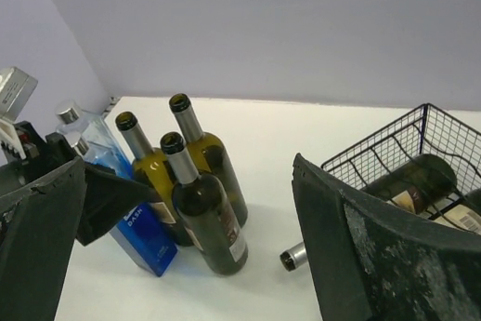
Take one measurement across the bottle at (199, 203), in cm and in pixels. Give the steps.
Real span ≈ 6.7 cm
Edges: (179, 214), (224, 191)
Apparent span = sqrt((224 - 179)^2 + (214 - 191)^2) = 51 px
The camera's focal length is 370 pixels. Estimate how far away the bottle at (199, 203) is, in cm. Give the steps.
Distance from the camera = focal length * real span / apparent span = 370 * 6.7 / 51 = 48.6 cm
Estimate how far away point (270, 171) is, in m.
0.726
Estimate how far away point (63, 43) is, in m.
0.967
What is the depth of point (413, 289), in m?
0.062
